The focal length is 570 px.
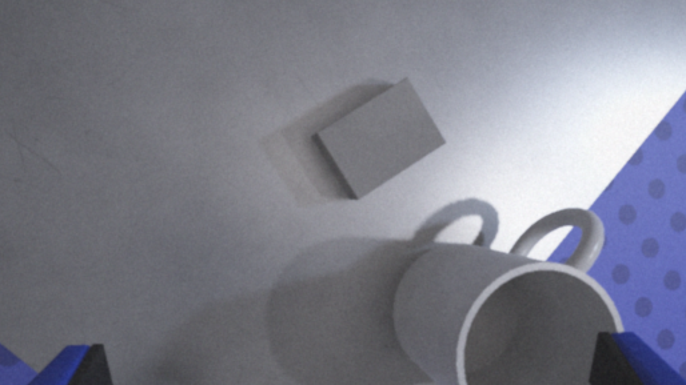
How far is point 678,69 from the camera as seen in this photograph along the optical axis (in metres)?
0.363

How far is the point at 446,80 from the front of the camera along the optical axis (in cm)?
33.4

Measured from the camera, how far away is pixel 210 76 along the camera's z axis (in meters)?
0.308

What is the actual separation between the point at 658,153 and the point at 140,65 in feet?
1.033

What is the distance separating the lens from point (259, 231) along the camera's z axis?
0.313m

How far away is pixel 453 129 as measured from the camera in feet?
1.097

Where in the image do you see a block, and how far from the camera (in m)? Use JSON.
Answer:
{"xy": [378, 140], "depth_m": 0.302}

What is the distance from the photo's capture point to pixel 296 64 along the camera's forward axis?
0.317 metres

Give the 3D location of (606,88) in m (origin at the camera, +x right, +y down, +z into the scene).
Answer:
(0.164, -0.065, 0.353)

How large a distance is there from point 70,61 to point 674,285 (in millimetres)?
379

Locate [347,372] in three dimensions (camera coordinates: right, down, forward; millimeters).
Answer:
(3, 101, 323)

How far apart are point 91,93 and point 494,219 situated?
0.764ft

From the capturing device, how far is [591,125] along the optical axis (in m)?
0.351

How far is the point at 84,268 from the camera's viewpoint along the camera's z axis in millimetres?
297

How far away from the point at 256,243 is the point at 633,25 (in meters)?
0.269

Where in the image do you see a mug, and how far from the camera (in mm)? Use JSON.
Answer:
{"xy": [513, 328], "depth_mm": 337}
